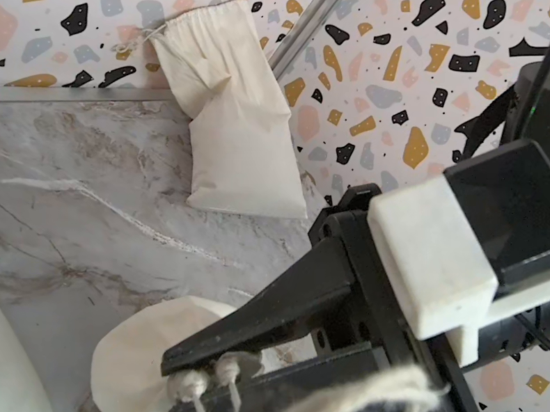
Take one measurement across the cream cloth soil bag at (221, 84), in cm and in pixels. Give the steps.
Physical size ≈ 27.6 cm
Edge pixels: (204, 8), (252, 214)
Size in the image = √((252 - 204)² + (214 - 8)²) = 212 px
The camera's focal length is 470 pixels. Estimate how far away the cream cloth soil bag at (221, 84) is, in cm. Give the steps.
Distance = focal length × physical size / size in the image = 470 × 27.6 / 212 = 61.2 cm
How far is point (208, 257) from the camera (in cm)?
54.9
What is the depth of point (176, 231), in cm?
54.3
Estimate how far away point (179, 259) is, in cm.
52.1
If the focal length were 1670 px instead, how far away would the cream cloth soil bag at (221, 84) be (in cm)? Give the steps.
Distance = focal length × physical size / size in the image = 1670 × 27.6 / 212 = 217.4 cm
